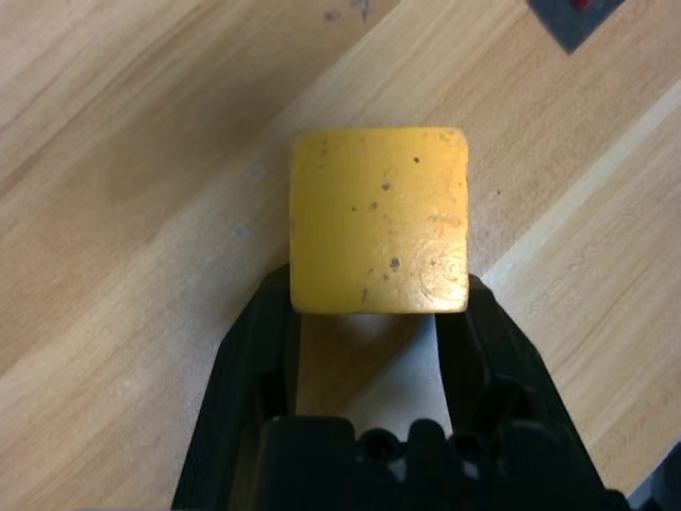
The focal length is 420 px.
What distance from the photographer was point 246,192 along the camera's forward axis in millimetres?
125

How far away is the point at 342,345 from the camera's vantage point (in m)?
0.128

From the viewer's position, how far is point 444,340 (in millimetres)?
106

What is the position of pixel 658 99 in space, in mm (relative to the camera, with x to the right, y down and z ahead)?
(101, -51, 132)

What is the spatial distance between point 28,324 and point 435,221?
0.392ft

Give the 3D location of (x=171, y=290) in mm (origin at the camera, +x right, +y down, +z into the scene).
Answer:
(-50, 9, 124)

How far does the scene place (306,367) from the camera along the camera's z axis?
12.7 cm

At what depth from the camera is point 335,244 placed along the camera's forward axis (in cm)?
8.3

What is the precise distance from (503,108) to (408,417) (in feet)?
0.330

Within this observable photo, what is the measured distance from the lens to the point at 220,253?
12.4 cm

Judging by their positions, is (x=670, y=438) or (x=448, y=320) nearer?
(x=448, y=320)

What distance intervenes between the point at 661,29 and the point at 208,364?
0.577 ft

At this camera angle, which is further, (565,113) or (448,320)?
(565,113)

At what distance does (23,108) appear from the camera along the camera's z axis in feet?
0.390

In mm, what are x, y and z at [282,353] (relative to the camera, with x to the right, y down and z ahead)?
(-11, 18, 82)

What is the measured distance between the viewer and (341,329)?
127mm

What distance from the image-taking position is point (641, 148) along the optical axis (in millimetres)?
132

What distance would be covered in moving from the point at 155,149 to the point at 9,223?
4.7cm

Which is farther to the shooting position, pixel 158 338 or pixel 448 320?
pixel 158 338

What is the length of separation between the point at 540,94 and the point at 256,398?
0.400ft

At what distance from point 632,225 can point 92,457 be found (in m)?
0.182
